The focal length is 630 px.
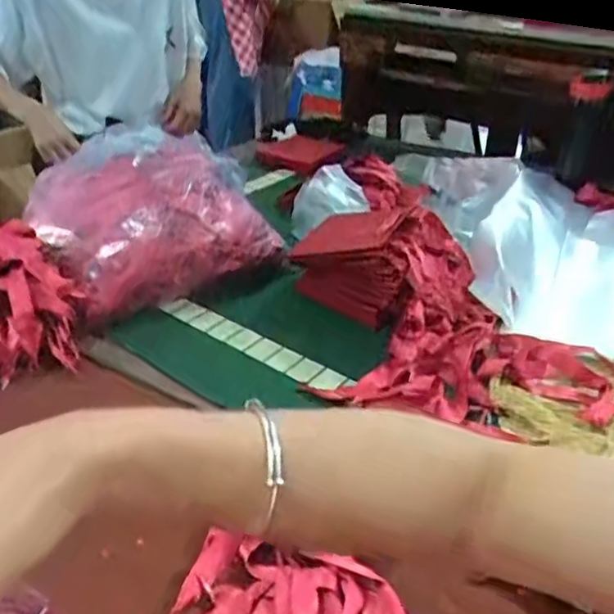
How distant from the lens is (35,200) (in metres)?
0.925

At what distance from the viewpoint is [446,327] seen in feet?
2.448

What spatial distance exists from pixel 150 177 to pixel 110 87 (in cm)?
77.4

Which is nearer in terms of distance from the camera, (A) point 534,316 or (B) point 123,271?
(B) point 123,271

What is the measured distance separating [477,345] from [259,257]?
350 millimetres

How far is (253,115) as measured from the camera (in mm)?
2390

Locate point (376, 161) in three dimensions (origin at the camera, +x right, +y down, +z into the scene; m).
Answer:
(0.120, -0.252, 1.097)

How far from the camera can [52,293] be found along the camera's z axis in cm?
72.2

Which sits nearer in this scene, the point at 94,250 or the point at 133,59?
the point at 94,250

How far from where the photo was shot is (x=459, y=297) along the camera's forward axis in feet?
2.527

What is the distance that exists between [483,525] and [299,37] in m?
2.250

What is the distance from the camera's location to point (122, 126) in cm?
150.9

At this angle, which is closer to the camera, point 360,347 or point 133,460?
point 133,460

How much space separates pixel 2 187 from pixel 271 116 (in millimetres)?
1260

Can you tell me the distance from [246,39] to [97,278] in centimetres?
171.5

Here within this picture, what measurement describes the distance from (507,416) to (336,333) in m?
0.325

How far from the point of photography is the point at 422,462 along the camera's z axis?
0.272 metres

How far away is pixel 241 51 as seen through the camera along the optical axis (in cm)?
230.5

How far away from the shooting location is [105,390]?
2.276 feet

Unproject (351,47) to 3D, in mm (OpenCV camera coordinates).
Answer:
(110, -637, 1557)

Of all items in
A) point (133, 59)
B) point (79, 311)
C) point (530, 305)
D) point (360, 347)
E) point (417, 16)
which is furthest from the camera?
point (133, 59)

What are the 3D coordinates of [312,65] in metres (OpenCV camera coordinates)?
(0.017, -0.779, 2.038)

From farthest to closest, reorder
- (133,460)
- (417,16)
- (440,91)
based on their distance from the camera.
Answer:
(440,91), (417,16), (133,460)
